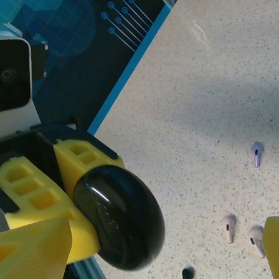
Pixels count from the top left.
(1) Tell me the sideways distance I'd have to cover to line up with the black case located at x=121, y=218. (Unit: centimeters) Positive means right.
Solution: -1.7
